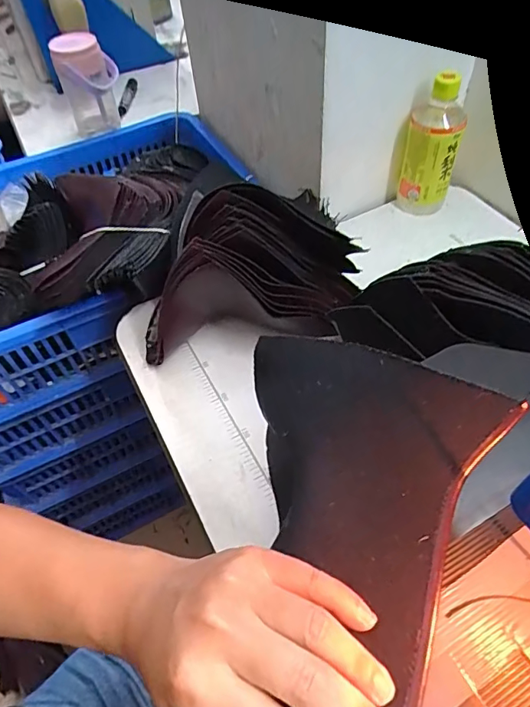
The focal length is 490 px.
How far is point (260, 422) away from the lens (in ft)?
1.609

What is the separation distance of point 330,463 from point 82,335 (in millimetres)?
491

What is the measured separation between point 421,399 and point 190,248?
29.0 centimetres

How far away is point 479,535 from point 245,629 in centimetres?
12.6

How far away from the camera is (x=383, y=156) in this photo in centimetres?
63.0

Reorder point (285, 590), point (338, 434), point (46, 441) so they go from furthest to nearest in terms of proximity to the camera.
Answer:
point (46, 441) → point (338, 434) → point (285, 590)

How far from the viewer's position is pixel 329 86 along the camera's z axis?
0.510m

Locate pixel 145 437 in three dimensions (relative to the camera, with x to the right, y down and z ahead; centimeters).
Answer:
(-22.0, 15.5, 89.7)

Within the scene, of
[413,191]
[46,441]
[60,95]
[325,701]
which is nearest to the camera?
[325,701]

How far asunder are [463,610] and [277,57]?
613mm

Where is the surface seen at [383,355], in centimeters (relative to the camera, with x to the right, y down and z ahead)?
(6.6, 0.1, 27.2)

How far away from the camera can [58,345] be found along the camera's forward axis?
2.152ft

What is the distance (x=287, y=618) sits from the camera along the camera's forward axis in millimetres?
202

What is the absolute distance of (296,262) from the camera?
1.729 feet

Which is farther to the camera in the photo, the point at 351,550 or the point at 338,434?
the point at 338,434

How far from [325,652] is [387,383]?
0.440ft

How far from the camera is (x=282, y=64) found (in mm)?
611

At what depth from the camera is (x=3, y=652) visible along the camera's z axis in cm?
90.1

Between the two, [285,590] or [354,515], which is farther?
[354,515]

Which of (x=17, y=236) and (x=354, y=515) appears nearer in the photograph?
(x=354, y=515)

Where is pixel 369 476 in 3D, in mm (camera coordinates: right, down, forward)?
(55, 65, 256)

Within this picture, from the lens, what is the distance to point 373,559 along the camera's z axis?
237mm

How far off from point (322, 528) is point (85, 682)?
325 mm
